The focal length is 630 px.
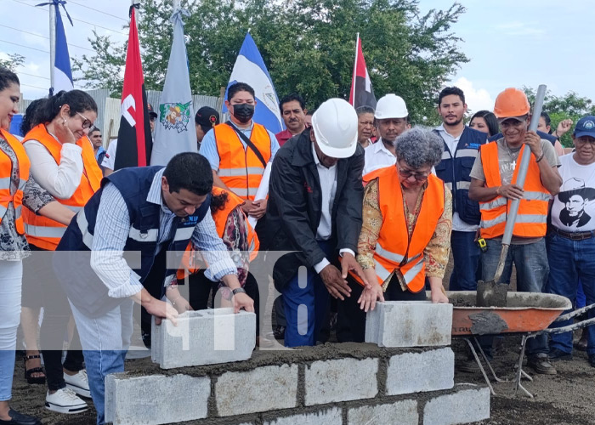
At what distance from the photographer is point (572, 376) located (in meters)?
5.05

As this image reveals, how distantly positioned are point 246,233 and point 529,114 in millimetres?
2454

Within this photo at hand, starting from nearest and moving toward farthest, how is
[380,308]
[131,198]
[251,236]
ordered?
[131,198]
[380,308]
[251,236]

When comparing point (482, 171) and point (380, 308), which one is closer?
point (380, 308)

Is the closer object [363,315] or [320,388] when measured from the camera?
[320,388]

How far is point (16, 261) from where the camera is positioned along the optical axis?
3562mm

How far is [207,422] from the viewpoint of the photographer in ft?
10.3

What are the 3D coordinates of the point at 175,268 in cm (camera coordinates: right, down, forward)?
(-70, 32, 357)

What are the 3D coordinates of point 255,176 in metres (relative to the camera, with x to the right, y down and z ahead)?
(-0.35, -0.30, 5.26)

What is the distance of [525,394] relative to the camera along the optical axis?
4.45 metres

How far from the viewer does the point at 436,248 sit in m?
3.97

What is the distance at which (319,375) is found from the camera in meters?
3.40

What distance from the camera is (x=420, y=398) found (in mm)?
3697

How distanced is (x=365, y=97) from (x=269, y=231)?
14.3ft

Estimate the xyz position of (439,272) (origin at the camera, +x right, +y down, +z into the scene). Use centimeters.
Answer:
(89, 38, 393)

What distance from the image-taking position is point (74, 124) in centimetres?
408

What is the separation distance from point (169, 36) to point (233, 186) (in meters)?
21.7

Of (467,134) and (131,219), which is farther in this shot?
(467,134)

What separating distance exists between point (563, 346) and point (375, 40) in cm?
1964

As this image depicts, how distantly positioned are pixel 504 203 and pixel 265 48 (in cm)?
1945

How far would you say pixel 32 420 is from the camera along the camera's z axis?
3654 mm

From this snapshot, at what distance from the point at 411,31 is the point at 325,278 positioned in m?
24.1

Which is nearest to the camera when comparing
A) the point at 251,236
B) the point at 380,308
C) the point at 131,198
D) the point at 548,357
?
the point at 131,198
